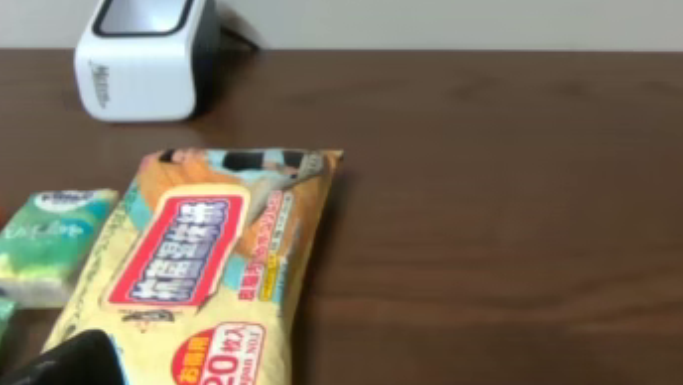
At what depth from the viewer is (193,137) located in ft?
1.631

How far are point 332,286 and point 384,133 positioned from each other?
0.534 feet

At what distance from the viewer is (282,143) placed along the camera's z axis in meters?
0.478

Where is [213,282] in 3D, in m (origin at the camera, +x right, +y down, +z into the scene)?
(-0.056, 0.040, 0.305)

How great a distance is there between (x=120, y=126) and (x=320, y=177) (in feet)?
0.722

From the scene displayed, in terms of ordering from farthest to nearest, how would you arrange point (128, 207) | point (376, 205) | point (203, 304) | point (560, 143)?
point (560, 143) → point (376, 205) → point (128, 207) → point (203, 304)

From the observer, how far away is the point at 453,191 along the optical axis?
16.16 inches

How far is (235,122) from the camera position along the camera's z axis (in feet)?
1.682

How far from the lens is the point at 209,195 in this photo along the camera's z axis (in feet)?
1.180

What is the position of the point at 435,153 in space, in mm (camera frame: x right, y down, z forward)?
(67, -27, 449)

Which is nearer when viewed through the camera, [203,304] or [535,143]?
[203,304]

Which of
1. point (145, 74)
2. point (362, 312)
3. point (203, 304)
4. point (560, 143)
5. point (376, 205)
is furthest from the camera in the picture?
point (145, 74)

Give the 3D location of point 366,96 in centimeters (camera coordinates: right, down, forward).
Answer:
(2.2, -8.0, 53.0)

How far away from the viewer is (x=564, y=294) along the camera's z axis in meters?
0.326

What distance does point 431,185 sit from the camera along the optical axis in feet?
1.368

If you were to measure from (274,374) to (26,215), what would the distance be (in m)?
0.193

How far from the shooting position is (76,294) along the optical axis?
12.31 inches

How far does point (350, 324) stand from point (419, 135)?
18.7cm

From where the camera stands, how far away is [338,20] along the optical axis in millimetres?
601

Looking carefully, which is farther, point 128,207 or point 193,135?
point 193,135

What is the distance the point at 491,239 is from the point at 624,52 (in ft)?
1.002

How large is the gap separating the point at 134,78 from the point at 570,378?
0.375 m
